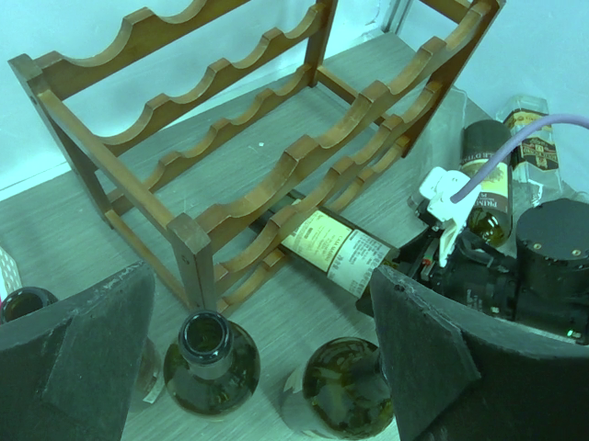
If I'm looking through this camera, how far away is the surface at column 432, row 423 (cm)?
9.4 centimetres.
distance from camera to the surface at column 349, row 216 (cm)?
59.4 centimetres.
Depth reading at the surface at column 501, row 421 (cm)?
6.8 centimetres.
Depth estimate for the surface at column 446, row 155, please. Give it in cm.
62.2 centimetres.
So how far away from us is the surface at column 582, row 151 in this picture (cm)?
67.0 centimetres.
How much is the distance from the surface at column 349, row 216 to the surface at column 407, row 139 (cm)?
15.6 centimetres.
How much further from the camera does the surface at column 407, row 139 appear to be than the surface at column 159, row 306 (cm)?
13.9 centimetres.
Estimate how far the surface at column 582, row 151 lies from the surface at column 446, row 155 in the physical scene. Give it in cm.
23.7 centimetres.
